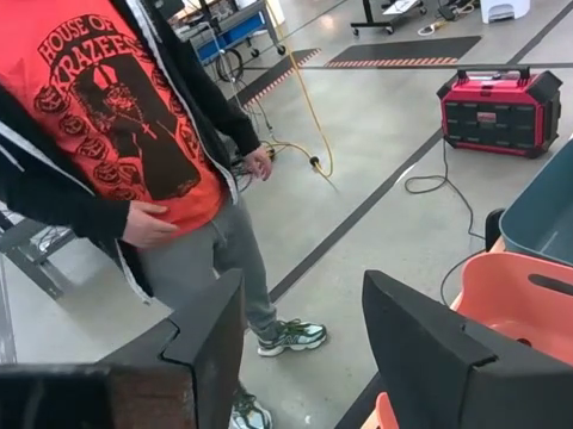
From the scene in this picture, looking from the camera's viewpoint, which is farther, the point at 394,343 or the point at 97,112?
the point at 97,112

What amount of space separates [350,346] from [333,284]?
0.340 metres

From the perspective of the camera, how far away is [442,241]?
180.7 centimetres

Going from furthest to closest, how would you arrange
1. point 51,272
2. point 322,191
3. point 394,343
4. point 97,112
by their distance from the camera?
point 51,272, point 322,191, point 97,112, point 394,343

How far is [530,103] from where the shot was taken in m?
1.797

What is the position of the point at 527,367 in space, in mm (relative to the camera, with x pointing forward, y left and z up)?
(58, -36, -23)

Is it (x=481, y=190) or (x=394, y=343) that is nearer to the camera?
(x=394, y=343)

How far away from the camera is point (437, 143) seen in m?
2.383

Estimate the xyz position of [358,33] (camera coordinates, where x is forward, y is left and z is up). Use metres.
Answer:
(4.428, -0.814, 2.052)

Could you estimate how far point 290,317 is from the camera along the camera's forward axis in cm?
175.8

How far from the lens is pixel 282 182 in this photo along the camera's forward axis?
2.652m

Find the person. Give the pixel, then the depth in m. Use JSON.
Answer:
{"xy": [112, 143], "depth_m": 0.686}

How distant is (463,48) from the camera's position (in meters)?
3.246

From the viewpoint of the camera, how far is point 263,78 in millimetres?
4395

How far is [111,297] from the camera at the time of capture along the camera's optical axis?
90.72 inches

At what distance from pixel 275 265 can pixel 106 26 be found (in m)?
1.548

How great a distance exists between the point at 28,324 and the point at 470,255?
2602 millimetres

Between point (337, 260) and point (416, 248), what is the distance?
1.230ft
